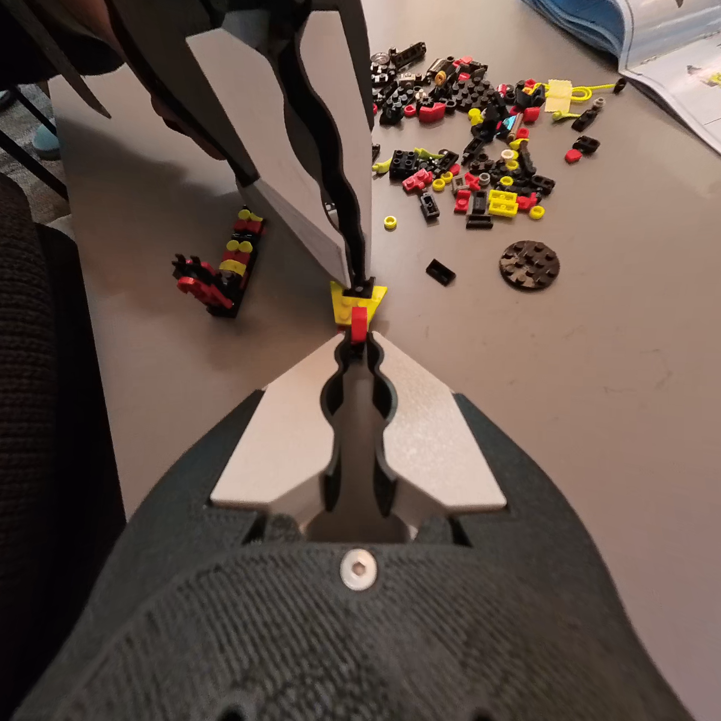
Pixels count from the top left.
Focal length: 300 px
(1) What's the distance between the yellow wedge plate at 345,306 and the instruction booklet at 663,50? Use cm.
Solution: Around 31.1cm
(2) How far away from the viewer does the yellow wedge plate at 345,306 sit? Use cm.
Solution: Around 16.0cm
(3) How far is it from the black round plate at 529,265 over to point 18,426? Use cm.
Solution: Around 26.4cm
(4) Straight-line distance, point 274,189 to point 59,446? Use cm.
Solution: Around 15.7cm
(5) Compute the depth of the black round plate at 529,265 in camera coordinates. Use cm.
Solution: Around 17.5cm
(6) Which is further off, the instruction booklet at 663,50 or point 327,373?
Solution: The instruction booklet at 663,50
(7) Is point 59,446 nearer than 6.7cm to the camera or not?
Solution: No
